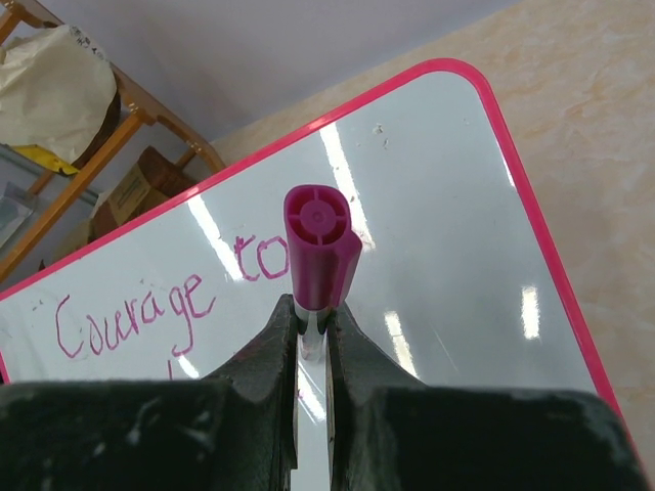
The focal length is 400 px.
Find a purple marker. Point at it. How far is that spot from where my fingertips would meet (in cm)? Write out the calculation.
Where the fingertips would meet: at (317, 303), depth ≈ 14.9 cm
Purple marker: at (323, 244), depth ≈ 7.2 cm
Ahead = object depth − fingertip depth = 7.2 − 14.9 = -7.7 cm
Right of the fingertips ≈ 0.3 cm
Down from the fingertips ≈ -2.1 cm
Total distance = √(ahead² + right² + down²) = √((-7.7)² + 0.3² + (-2.1)²) = 8.0 cm
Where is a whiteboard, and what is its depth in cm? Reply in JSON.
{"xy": [463, 294], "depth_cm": 18.5}
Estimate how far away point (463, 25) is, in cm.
46.1
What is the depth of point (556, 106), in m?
0.345
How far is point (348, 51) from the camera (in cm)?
52.2
